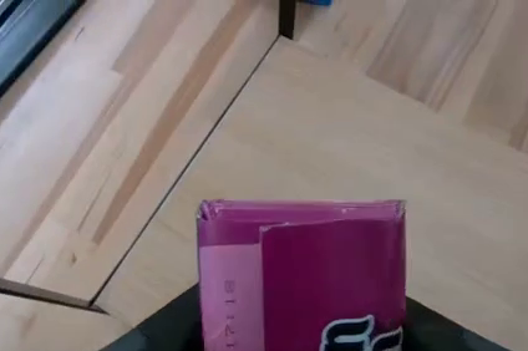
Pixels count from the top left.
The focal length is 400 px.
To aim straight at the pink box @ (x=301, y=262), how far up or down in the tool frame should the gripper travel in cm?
2.6 centimeters up

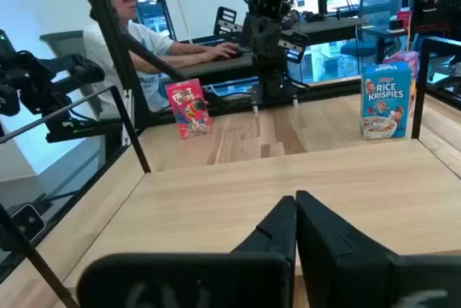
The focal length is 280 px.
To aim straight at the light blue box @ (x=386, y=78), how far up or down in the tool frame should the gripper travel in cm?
1.5 centimeters up

